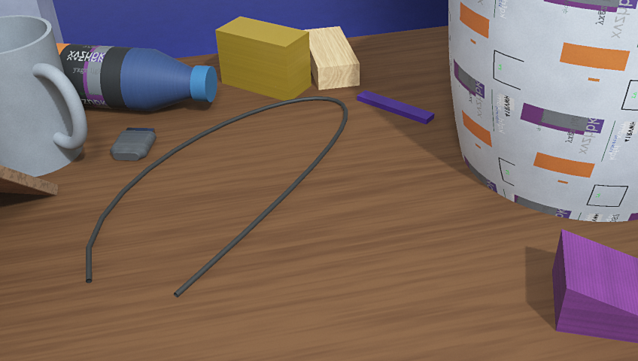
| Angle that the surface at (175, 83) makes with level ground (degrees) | 69 |
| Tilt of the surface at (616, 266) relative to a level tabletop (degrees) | 19 |
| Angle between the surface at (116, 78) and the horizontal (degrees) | 63 |
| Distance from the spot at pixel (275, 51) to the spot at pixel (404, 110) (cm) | 11.9 |
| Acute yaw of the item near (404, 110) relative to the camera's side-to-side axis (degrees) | 39 |
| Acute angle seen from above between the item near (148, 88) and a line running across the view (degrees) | 11 |
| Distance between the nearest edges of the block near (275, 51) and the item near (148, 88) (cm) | 3.1 |
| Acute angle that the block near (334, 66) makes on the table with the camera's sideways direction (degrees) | 80 |
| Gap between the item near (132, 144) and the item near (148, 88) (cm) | 2.4 |
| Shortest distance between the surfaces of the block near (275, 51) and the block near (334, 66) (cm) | 0.5 |
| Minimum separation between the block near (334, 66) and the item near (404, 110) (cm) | 1.9 |
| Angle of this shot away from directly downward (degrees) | 55 |
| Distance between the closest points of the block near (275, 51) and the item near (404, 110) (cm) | 5.0 |
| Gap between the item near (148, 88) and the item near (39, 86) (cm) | 1.9 |
